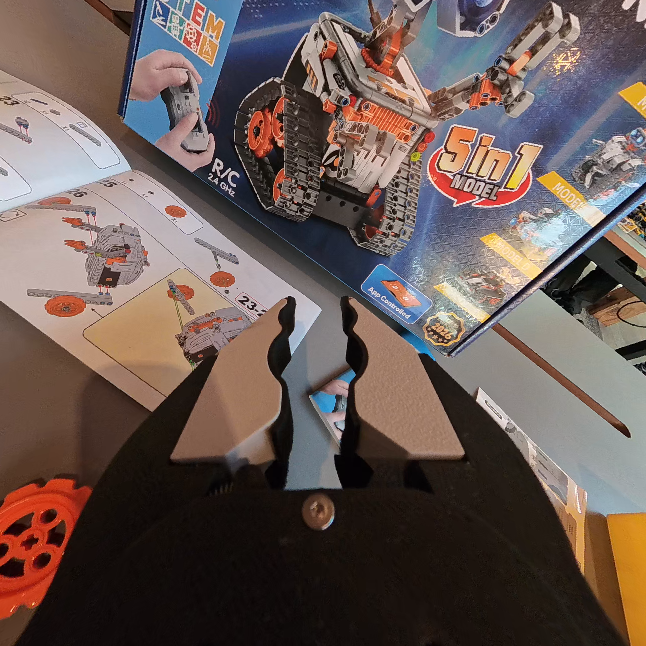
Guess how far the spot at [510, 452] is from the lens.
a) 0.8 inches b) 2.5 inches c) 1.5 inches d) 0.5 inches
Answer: b
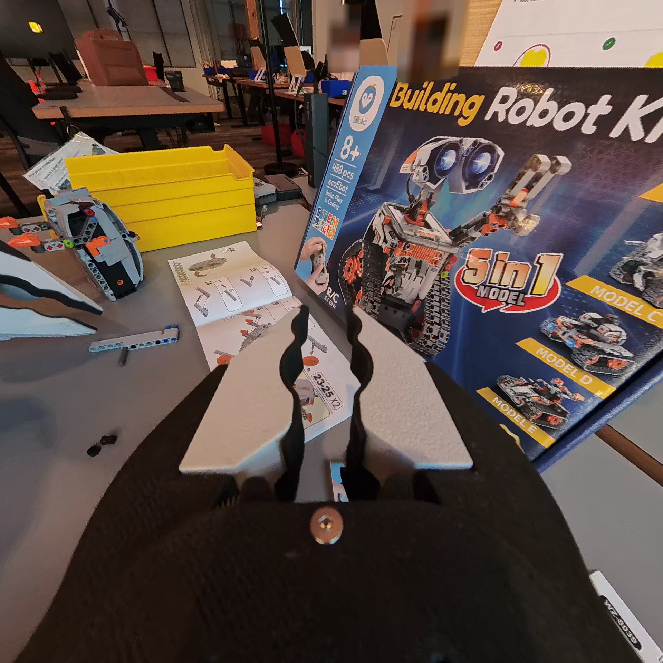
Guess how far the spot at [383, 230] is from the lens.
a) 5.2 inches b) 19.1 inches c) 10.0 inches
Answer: c
